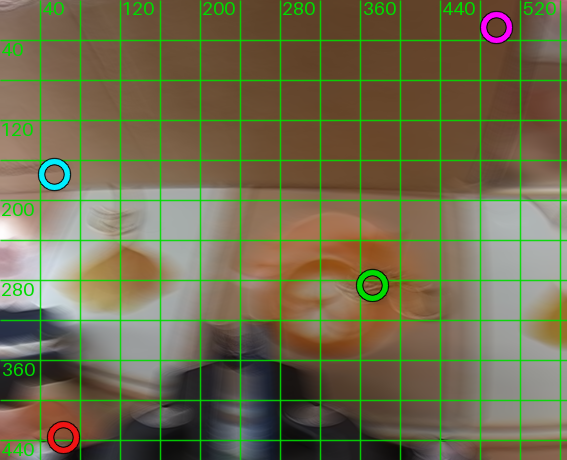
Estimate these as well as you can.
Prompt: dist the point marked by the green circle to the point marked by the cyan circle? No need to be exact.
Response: 16 centimetres

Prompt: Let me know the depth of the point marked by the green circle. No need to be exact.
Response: 14 centimetres

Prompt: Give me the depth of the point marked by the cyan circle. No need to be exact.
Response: 18 centimetres

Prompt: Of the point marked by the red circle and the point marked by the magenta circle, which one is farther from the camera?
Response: the point marked by the red circle

